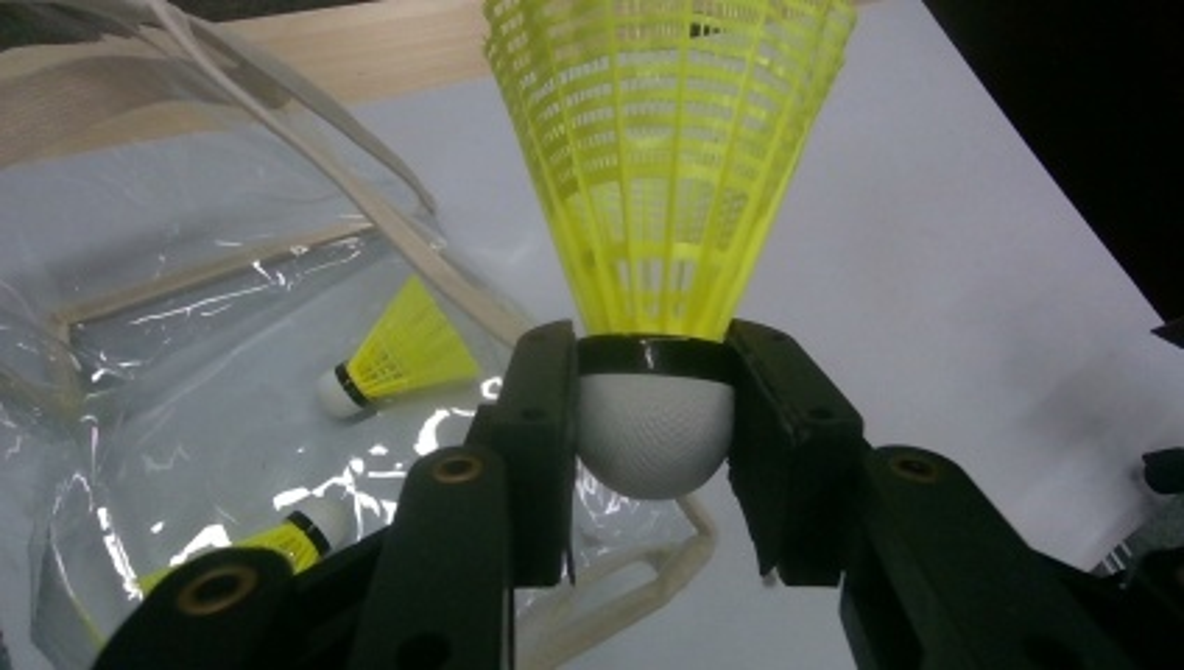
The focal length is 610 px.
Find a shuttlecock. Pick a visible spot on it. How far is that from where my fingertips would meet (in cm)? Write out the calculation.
Where the fingertips would meet: pixel (644, 375), depth ≈ 11.4 cm
Shuttlecock: pixel (411, 355), depth ≈ 30.6 cm
Forward = object depth - fingertip depth = 30.6 - 11.4 = 19.2 cm
Right of the fingertips ≈ -10.1 cm
Down from the fingertips ≈ 0.3 cm
Total distance = sqrt(forward^2 + right^2 + down^2) = sqrt(19.2^2 + (-10.1)^2 + 0.3^2) = 21.7 cm
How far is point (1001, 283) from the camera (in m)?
0.500
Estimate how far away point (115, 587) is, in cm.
27.7
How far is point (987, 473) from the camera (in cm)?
43.1
